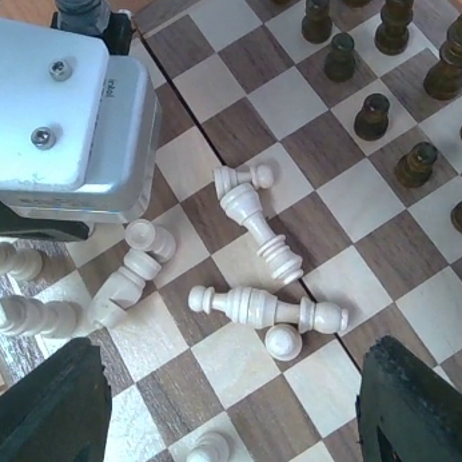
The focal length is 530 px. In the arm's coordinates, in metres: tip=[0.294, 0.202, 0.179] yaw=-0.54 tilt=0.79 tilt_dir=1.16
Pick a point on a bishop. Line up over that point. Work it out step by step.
Bishop: at (266, 309)
Going straight down, the gripper lands at: (274, 363)
Offset right in the picture ≈ -0.003 m
Offset up in the picture ≈ 0.022 m
Picture right, in the arm's axes = (cos(yaw), sin(yaw)) = (cos(-0.54), sin(-0.54)) = (0.858, -0.514)
Picture up, in the arm's axes = (-sin(yaw), cos(yaw)) = (0.514, 0.858)
Move = offset right × picture right + offset up × picture up = -0.003 × (0.858, -0.514) + 0.022 × (0.514, 0.858) = (0.009, 0.020) m
Target = tip + move = (0.294, 0.202) + (0.009, 0.020) = (0.303, 0.222) m
Length of the move = √(0.009² + 0.020²) = 0.022 m
Lined up before the move (within 0.02 m)? 0.022 ≥ 0.02, so no
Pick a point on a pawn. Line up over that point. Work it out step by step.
Pawn: at (243, 182)
Going straight down, the gripper lands at: (274, 363)
Offset right in the picture ≈ -0.011 m
Offset up in the picture ≈ 0.079 m
Picture right, in the arm's axes = (cos(yaw), sin(yaw)) = (cos(-0.54), sin(-0.54)) = (0.858, -0.514)
Picture up, in the arm's axes = (-sin(yaw), cos(yaw)) = (0.514, 0.858)
Move = offset right × picture right + offset up × picture up = -0.011 × (0.858, -0.514) + 0.079 × (0.514, 0.858) = (0.031, 0.073) m
Target = tip + move = (0.294, 0.202) + (0.031, 0.073) = (0.325, 0.275) m
Length of the move = √(0.031² + 0.073²) = 0.079 m
Lined up before the move (within 0.02 m)? 0.079 ≥ 0.02, so no
